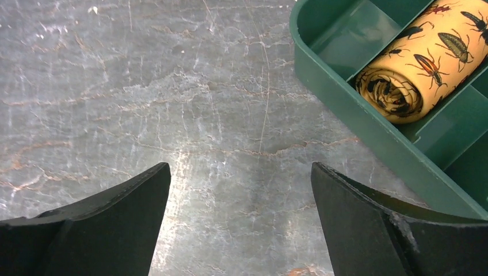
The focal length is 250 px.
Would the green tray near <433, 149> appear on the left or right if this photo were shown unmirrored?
right
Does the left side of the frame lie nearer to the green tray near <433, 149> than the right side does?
no
